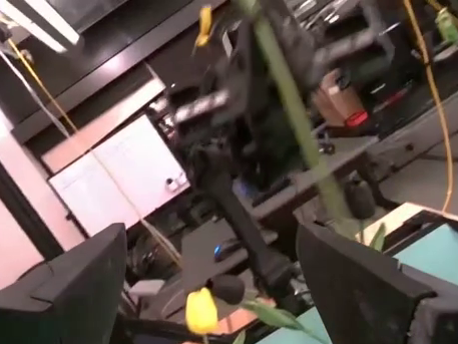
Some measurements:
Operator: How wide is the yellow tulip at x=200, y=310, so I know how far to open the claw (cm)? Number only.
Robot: 3.6
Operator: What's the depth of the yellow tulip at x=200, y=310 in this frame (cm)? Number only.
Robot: 36.9
